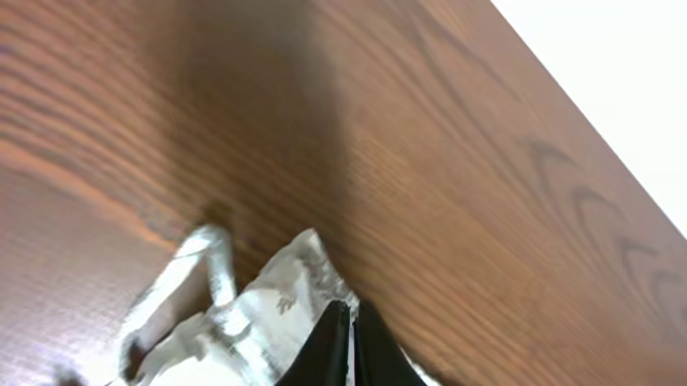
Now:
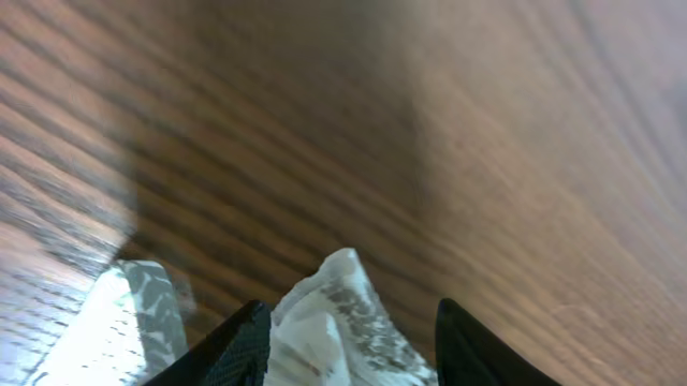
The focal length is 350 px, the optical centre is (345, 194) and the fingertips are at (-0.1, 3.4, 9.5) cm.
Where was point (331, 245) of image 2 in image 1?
[298, 227]
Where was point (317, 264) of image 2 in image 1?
[290, 238]
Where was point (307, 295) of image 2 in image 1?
[285, 256]
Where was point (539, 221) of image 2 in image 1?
[435, 221]
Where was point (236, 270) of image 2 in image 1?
[244, 242]
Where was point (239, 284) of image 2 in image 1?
[246, 250]
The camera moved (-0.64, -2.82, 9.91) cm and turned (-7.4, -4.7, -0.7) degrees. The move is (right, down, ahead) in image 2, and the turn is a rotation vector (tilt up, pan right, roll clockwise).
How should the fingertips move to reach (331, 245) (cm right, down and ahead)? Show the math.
In image 1: (298, 227)
Lens distortion: small
With the camera's turn undone = (298, 227) rotated by (7.4, 4.7, 0.7) degrees = (327, 181)
Shift in y = 181 − 245 = -64 px
Pixels from centre = 181 − 194 = -13 px
Depth = (focal length × move down − pixels from centre × move ahead) ÷ shift = (350 × (-2.82) − (-13) × 9.91) ÷ (-64) = (-987 − (-128.83)) ÷ (-64) = -858.17 ÷ (-64) = 13.4 cm
Right of the camera = (x − centre x) × depth ÷ focal length = (331 − 345) × 13.4 ÷ 350 = -0.5 cm
Down from the camera = (y − centre y) × depth ÷ focal length = (245 − 194) × 13.4 ÷ 350 = 2.0 cm
Offset = (right, down, depth) − fingertips = (-0.5, 2.0, 13.4) − (-0.1, 3.4, 9.5) = (-0.4, -1.4, 3.9) cm
If I closed now, would that point be between the fingertips? no
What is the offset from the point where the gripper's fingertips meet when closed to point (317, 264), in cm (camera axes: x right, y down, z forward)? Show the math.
In image 1: (290, 238)
Lens distortion: small
With the camera's turn undone = (290, 238) rotated by (7.4, 4.7, 0.7) degrees = (319, 192)
Shift in y = 192 − 264 = -72 px
Pixels from centre = 192 − 194 = -2 px
Depth = (focal length × move down − pixels from centre × move ahead) ÷ shift = (350 × (-2.82) − (-2) × 9.91) ÷ (-72) = (-987 − (-19.82)) ÷ (-72) = -967.18 ÷ (-72) = 13.4 cm
Right of the camera = (x − centre x) × depth ÷ focal length = (317 − 345) × 13.4 ÷ 350 = -1.1 cm
Down from the camera = (y − centre y) × depth ÷ focal length = (264 − 194) × 13.4 ÷ 350 = 2.7 cm
Offset = (right, down, depth) − fingertips = (-1.1, 2.7, 13.4) − (-0.1, 3.4, 9.5) = (-1.0, -0.7, 3.9) cm
If I closed now, would that point be between the fingertips? no
